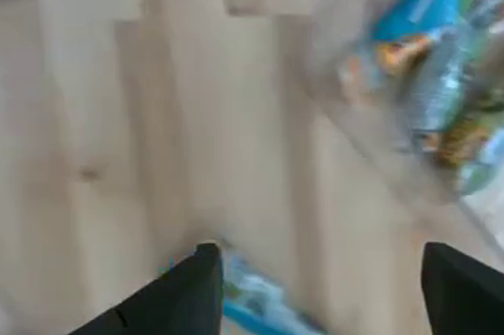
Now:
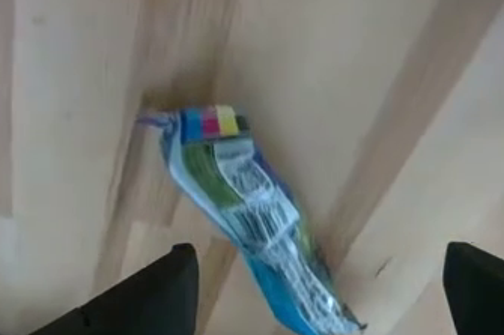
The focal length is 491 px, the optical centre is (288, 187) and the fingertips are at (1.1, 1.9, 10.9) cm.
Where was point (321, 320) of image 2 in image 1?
out of view
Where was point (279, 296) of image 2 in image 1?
out of view
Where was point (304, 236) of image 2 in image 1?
[290, 305]
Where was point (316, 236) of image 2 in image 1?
[298, 304]
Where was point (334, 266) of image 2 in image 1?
[324, 323]
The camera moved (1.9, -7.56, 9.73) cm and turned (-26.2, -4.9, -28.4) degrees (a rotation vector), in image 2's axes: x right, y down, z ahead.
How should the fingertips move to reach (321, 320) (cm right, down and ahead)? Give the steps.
Same point in image 1: out of view, so can't triangulate
Depth by eye ≈ 19.2 cm
Right of the camera = (x - centre x) × depth / focal length = (321 - 288) × 19.2 / 491 = 1.3 cm
Down from the camera = (y - centre y) × depth / focal length = (320 - 187) × 19.2 / 491 = 5.2 cm
From the fingertips = (right, down, depth) - fingertips = (1.3, 5.2, 19.2) - (1.1, 1.9, 10.9) = (0.2, 3.3, 8.3) cm
Would closing now pinch that exact spot? no
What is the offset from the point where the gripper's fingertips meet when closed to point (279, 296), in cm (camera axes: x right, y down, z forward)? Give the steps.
Same point in image 1: out of view, so can't triangulate
Depth by eye ≈ 18.2 cm
Right of the camera = (x - centre x) × depth / focal length = (279 - 288) × 18.2 / 491 = -0.3 cm
Down from the camera = (y - centre y) × depth / focal length = (296 - 187) × 18.2 / 491 = 4.0 cm
From the fingertips = (right, down, depth) - fingertips = (-0.3, 4.0, 18.2) - (1.1, 1.9, 10.9) = (-1.4, 2.1, 7.3) cm
Would closing now pinch that exact spot? no
